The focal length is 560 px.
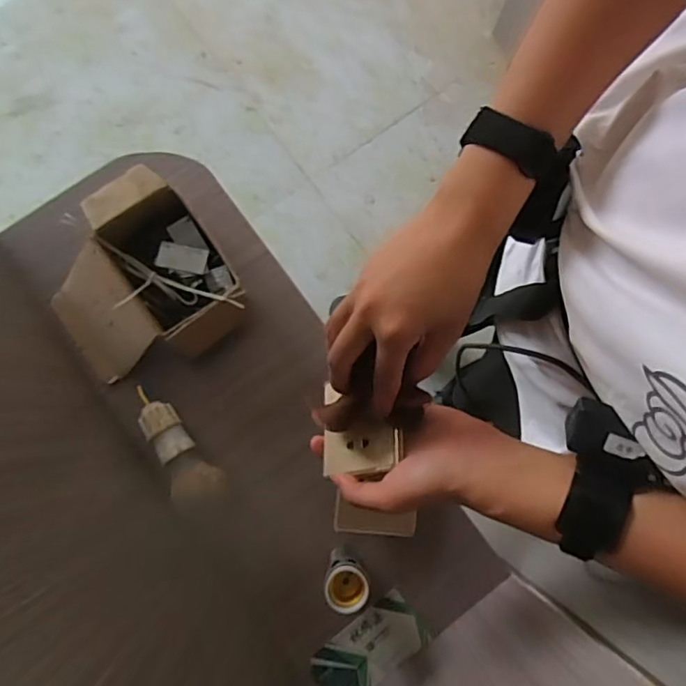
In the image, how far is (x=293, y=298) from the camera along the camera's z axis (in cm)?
63.2

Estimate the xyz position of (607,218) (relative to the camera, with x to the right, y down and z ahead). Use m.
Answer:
(0.163, -0.077, 0.343)

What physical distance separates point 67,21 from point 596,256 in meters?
1.89

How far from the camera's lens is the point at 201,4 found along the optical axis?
1.64 meters

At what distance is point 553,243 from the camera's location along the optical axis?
1.374 feet

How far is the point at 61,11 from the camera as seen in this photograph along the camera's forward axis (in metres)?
1.68

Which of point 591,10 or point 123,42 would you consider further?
point 123,42

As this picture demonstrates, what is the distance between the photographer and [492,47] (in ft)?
5.58

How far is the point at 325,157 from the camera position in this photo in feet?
5.08

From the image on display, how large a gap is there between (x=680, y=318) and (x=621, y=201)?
3.63 inches

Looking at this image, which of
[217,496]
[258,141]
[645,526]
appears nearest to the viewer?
[645,526]

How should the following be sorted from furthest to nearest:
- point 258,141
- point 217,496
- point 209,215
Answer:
point 258,141 → point 209,215 → point 217,496

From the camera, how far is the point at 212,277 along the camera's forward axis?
599 millimetres

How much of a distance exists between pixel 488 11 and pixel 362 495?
175.1 centimetres

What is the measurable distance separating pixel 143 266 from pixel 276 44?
1301mm

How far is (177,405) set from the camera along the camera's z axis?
600 millimetres

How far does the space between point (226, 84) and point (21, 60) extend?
23.26 inches

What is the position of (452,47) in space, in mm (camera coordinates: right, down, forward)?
(335, -902, 1699)

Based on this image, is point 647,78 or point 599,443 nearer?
point 599,443

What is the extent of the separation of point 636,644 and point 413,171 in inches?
53.31

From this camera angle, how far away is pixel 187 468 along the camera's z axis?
55.1cm

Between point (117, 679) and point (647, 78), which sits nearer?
point (117, 679)

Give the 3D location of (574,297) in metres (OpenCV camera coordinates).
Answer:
(0.149, -0.029, 0.358)
